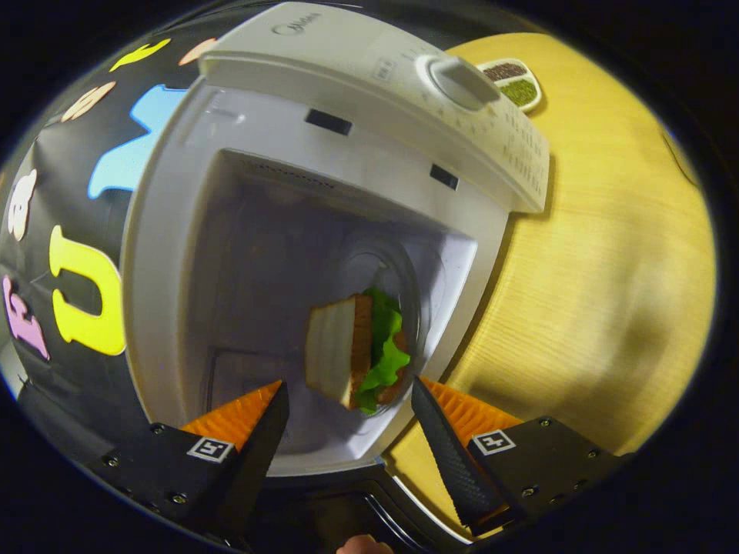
Between the surface at (426, 308) and the surface at (358, 166), the nearer to the camera turns out to be the surface at (358, 166).
The distance between the camera and the microwave located at (342, 115) comes out to 9.0 centimetres.
The camera is separated from the surface at (486, 340) by 19.5 centimetres.
Out of the surface at (289, 161) and the surface at (379, 418), the one further from the camera is the surface at (379, 418).
Of the surface at (382, 165) and the surface at (399, 276), the camera is closer to the surface at (382, 165).
